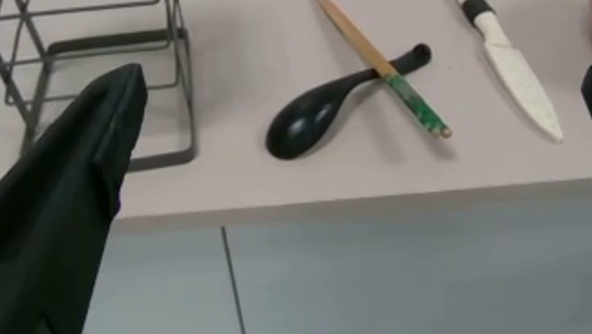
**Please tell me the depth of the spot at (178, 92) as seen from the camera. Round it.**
The range from the camera to the spot at (178, 92) is 18 inches.

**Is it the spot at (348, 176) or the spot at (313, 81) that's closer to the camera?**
Between the spot at (348, 176) and the spot at (313, 81), the one closer to the camera is the spot at (348, 176).

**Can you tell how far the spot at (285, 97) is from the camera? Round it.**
The spot at (285, 97) is at a depth of 18 inches.

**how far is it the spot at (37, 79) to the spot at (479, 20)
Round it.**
The vector from the spot at (37, 79) to the spot at (479, 20) has a length of 15 inches.

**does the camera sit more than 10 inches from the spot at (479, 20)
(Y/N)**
Y

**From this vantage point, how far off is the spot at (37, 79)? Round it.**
The depth of the spot at (37, 79) is 19 inches.

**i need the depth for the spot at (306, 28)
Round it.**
The spot at (306, 28) has a depth from the camera of 20 inches.

